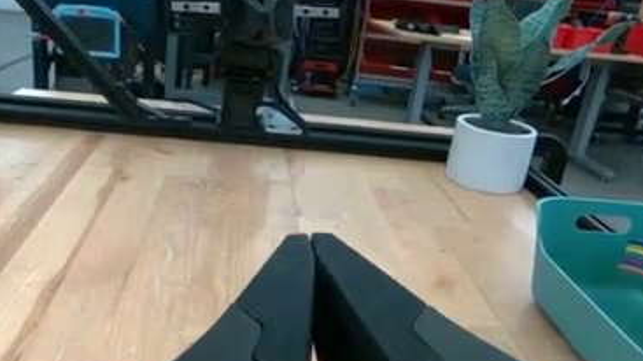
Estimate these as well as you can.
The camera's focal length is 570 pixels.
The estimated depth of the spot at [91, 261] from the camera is 0.421 m.
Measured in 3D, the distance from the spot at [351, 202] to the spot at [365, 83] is 3.829 m.
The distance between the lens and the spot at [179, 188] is 0.577 m.
